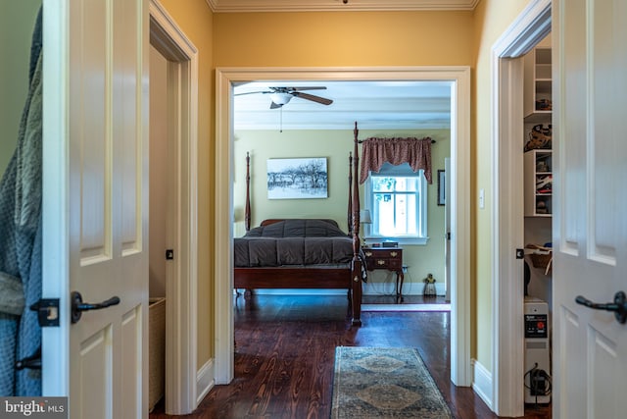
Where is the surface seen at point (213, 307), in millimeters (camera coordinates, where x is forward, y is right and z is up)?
(2564, -688, -671)

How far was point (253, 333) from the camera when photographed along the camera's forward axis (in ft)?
12.2

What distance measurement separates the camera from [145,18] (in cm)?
132

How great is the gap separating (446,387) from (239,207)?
13.7 feet

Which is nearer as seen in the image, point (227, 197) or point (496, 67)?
point (496, 67)

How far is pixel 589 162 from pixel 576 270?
327 mm

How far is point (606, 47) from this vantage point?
1.00 metres

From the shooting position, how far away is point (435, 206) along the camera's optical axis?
5637 millimetres

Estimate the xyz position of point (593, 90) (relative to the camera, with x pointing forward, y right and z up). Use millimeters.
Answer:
(1060, 792, 335)

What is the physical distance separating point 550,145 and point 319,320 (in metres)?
2.83

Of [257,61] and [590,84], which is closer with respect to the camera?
[590,84]

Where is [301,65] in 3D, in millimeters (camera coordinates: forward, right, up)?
(2588, -85, 995)

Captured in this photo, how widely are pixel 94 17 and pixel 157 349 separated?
184 cm

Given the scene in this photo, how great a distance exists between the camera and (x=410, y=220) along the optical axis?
5742 millimetres

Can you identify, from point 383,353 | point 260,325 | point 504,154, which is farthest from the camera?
point 260,325

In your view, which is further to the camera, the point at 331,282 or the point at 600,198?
the point at 331,282

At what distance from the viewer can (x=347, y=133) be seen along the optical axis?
5.75 meters

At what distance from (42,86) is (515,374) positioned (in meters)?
2.51

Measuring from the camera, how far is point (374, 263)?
518cm

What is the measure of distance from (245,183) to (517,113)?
4.33m

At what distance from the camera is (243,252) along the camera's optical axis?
4.34m

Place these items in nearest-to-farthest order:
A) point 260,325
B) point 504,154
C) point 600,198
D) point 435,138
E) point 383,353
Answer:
point 600,198
point 504,154
point 383,353
point 260,325
point 435,138

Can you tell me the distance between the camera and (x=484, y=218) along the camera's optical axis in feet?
7.77
